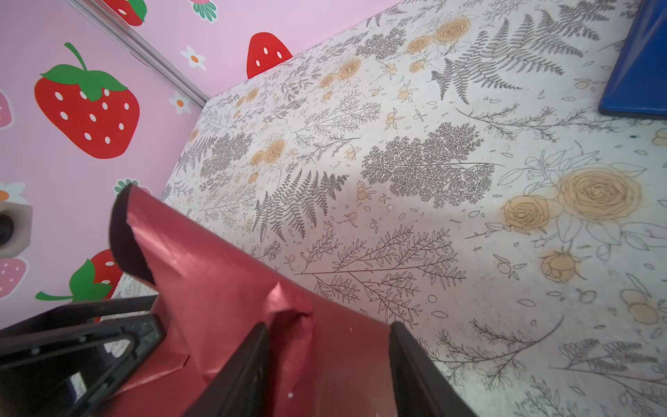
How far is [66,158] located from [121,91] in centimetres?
19.3

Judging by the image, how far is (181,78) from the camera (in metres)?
0.666

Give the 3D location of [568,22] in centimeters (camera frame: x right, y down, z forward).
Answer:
(22.7, -16.1, 22.2)

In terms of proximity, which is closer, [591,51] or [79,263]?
[591,51]

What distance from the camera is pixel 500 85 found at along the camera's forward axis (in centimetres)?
23.1

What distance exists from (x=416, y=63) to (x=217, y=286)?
13.05 inches

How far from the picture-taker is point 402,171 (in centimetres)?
24.9

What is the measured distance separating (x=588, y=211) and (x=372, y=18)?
1.315 ft

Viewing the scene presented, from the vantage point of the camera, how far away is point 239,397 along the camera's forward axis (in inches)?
2.53

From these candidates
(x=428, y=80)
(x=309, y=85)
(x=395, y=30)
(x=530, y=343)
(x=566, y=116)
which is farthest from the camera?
(x=309, y=85)

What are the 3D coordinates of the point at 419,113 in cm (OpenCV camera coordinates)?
(10.3, -9.6, 27.0)

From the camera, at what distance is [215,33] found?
541 millimetres

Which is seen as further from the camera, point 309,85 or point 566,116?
point 309,85

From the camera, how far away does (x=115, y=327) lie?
0.126 metres

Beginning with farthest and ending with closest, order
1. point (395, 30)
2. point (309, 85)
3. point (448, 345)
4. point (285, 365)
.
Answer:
1. point (309, 85)
2. point (395, 30)
3. point (448, 345)
4. point (285, 365)

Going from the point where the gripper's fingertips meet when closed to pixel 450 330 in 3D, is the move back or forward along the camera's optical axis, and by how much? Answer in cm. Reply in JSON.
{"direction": "forward", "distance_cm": 7.9}

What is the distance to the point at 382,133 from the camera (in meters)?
0.285

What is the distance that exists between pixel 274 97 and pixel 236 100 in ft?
0.498

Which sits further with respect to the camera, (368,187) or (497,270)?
(368,187)

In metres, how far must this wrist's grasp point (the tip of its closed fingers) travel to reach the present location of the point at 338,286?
0.143

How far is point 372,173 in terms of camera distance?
0.268 m

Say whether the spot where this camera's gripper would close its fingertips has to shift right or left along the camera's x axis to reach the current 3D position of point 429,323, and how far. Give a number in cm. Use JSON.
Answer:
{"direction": "right", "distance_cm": 7.8}

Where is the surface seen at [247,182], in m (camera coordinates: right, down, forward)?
(-0.140, -0.032, 0.397)

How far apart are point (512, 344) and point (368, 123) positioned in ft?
0.817

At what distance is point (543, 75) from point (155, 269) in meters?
0.319

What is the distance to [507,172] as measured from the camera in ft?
0.644

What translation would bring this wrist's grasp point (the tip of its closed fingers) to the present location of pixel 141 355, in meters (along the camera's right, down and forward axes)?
(-0.103, 0.029, 0.035)
